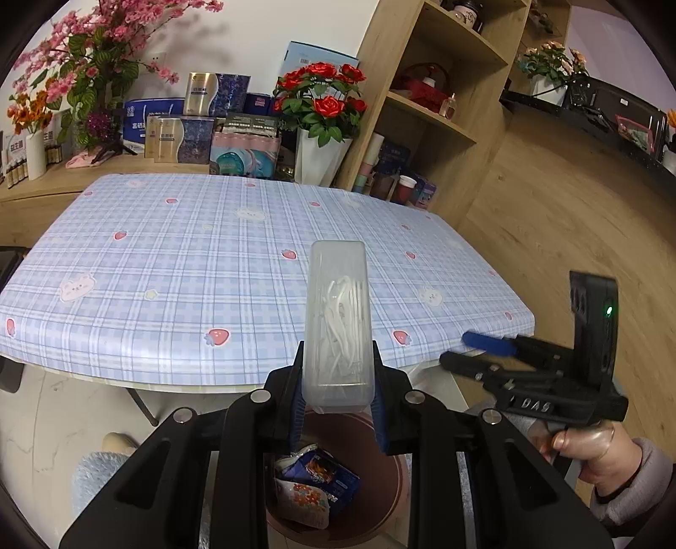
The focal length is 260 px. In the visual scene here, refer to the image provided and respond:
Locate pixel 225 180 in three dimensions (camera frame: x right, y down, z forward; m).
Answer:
(-0.298, -0.272, 0.622)

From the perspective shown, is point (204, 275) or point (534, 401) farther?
point (204, 275)

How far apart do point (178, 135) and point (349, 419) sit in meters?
0.948

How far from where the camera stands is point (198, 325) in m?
0.282

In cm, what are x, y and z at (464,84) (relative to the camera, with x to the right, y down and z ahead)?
(54.0, -82.3, 75.5)

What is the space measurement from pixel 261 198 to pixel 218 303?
0.354 meters

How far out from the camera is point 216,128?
26.43 inches

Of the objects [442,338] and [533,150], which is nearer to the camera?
[442,338]

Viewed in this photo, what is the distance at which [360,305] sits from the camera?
0.103 m

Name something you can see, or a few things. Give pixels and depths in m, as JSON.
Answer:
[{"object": "brown trash bin", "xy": [380, 485], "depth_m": 0.375}, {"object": "blue checked cloth", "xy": [169, 274], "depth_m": 0.323}]

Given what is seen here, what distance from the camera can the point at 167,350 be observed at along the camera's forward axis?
0.242 m

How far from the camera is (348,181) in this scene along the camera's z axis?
0.785 m

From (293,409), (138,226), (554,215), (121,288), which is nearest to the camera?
(293,409)

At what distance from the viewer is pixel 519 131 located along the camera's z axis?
0.684 m

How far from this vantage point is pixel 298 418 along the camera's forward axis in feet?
0.255

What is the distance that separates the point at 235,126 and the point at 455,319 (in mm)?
834

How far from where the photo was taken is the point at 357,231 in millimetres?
604

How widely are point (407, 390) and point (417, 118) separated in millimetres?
1234
